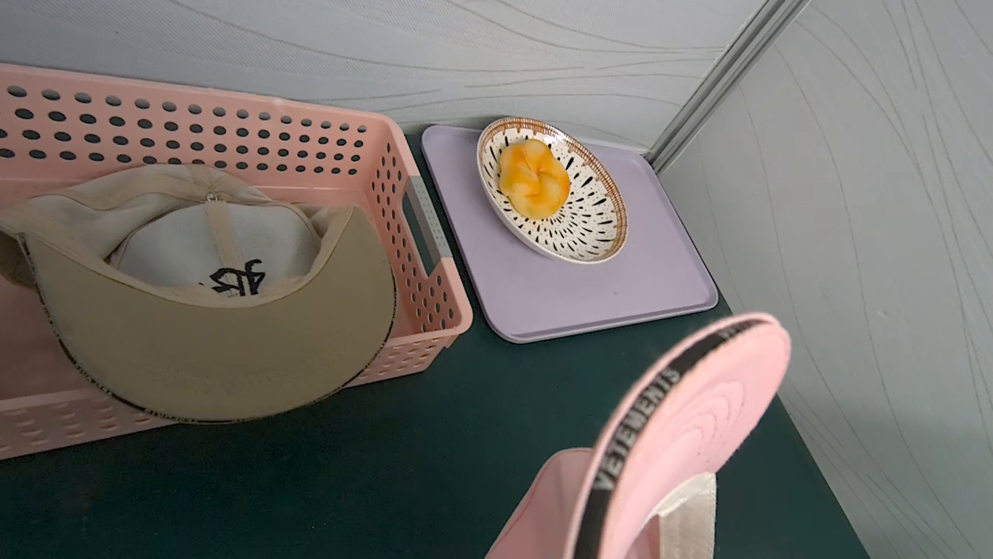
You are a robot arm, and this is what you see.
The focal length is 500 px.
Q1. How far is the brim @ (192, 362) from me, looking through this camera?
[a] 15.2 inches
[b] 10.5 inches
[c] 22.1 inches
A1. [b]

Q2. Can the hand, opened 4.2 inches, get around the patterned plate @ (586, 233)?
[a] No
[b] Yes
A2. [a]

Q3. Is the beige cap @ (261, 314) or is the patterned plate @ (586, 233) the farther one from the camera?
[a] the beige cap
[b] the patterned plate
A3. [b]

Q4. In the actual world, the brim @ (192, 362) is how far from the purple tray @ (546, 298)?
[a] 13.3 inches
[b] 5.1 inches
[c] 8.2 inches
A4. [a]

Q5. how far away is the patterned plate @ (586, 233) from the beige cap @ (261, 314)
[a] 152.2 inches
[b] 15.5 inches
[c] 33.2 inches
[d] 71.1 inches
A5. [b]

